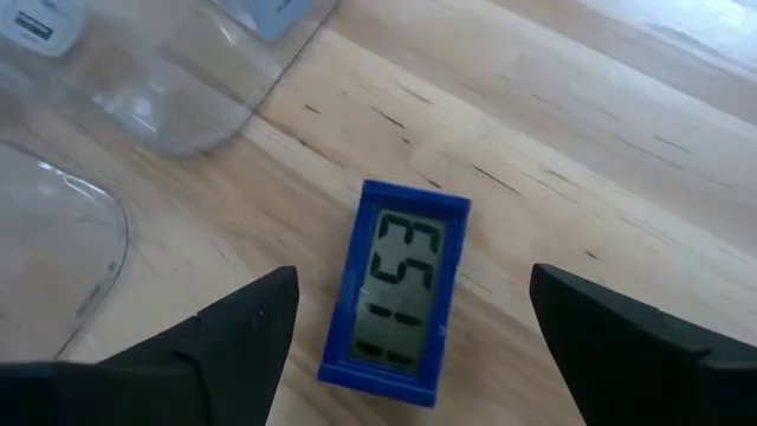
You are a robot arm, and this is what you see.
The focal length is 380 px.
1. How far to the side of the end effector does the grey display at (396,284) lie?
Best guess: 0.7 cm left.
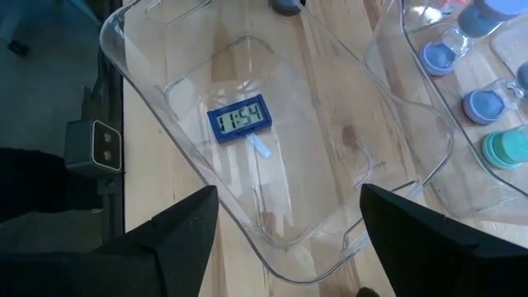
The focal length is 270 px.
2. How far to the side of the end effector does the small blue clock at (239,120) lie?
Best guess: 4.3 cm left.
